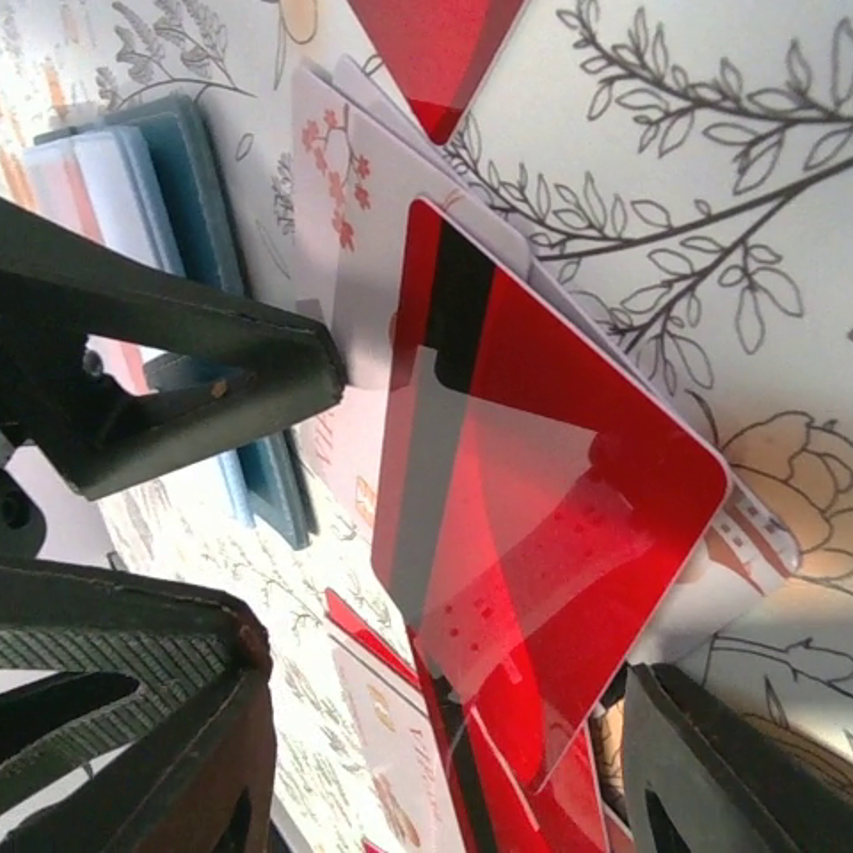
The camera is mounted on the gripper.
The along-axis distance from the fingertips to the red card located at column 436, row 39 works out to 2.4cm.
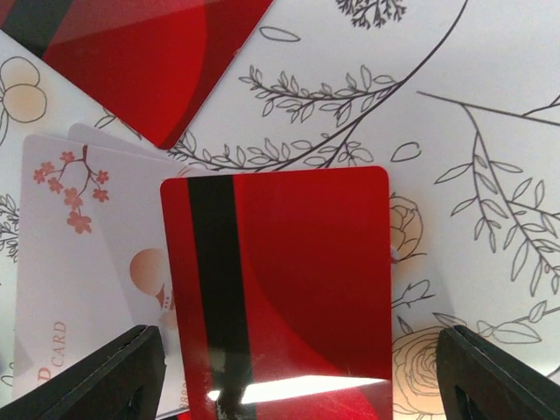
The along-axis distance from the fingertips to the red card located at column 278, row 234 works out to 0.9cm.
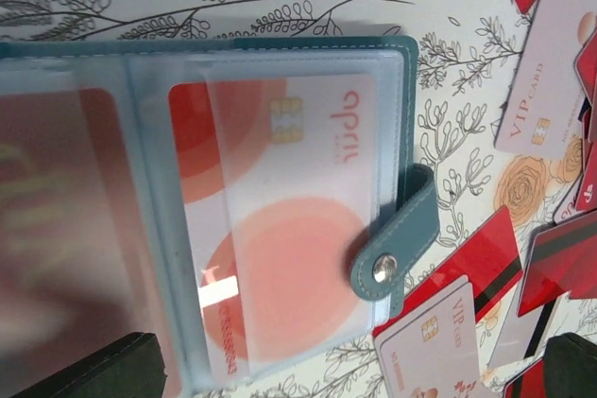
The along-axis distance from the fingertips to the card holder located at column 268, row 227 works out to 2.5cm.
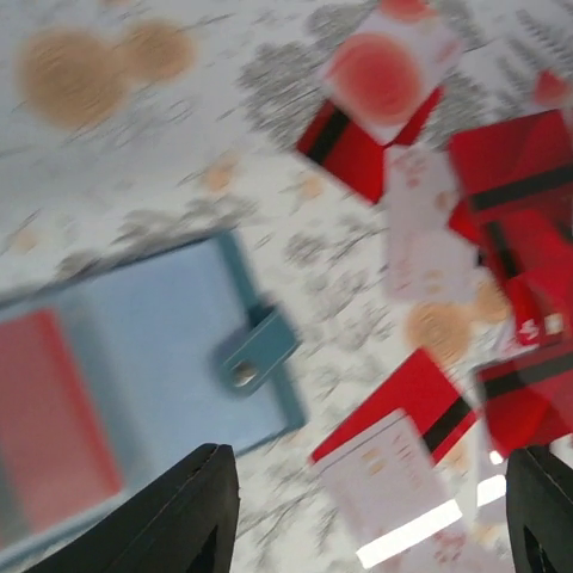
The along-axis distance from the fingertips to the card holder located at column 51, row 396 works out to 10.1cm.
